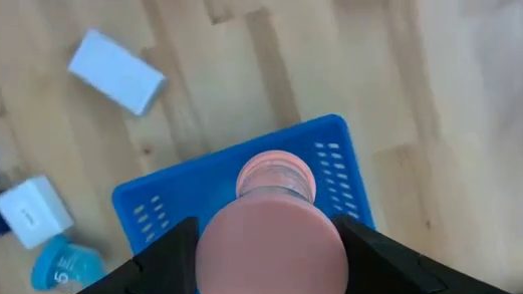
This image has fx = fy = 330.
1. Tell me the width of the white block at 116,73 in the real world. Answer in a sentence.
The physical width of the white block at 116,73 comes out to 0.034 metres.
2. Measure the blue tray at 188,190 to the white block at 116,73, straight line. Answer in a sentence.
The segment joining the blue tray at 188,190 and the white block at 116,73 has a length of 0.101 metres.
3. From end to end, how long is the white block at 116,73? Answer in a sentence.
Along its longest axis, the white block at 116,73 measures 0.063 metres.
